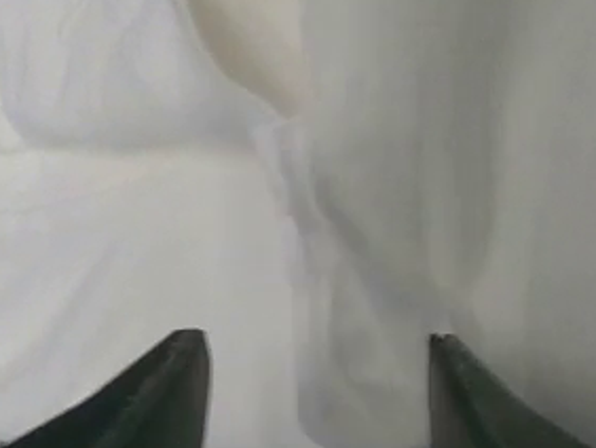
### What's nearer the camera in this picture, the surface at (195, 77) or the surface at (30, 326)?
The surface at (195, 77).

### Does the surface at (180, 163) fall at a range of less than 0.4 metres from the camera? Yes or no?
Yes.

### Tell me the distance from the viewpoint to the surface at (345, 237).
0.170 metres.

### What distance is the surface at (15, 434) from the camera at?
0.268 metres.

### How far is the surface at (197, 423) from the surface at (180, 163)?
0.095 metres.

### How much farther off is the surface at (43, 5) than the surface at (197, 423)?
0.119 metres.

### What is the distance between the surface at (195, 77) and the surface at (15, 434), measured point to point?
0.134 metres.

